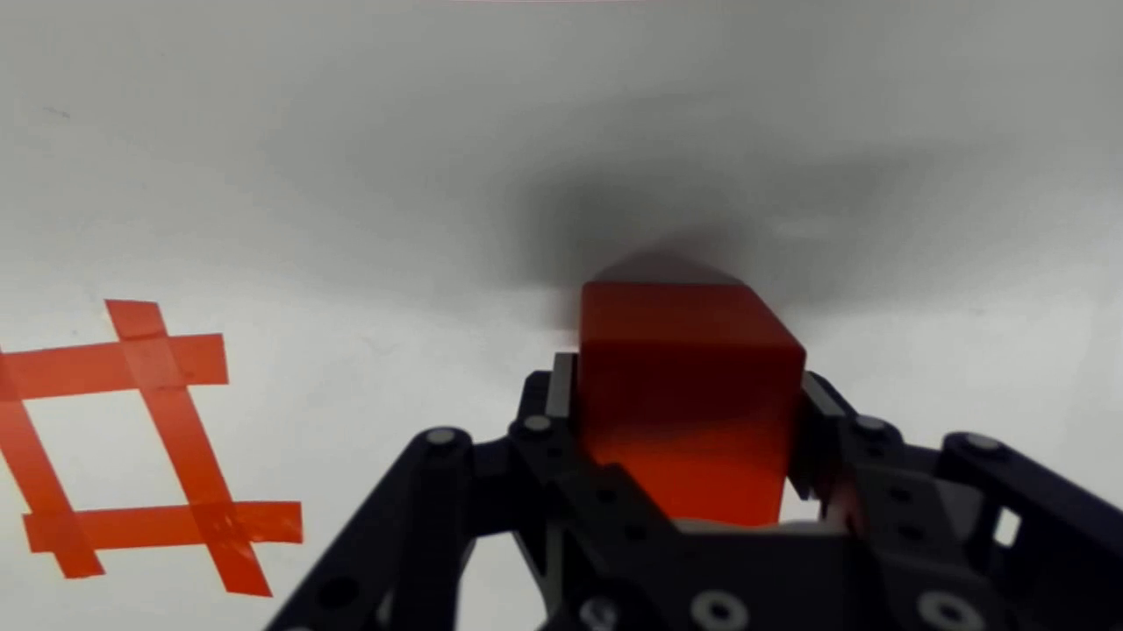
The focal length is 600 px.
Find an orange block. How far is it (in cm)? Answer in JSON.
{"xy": [702, 483], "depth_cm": 14.4}
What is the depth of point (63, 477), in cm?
22.6
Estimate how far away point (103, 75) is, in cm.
17.3
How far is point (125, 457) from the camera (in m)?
0.220
